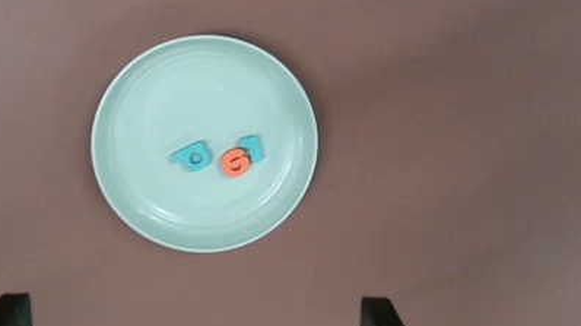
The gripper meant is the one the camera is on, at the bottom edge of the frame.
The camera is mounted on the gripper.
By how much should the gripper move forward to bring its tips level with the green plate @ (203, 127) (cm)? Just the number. 35.4
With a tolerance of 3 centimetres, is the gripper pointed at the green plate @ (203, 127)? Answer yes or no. yes
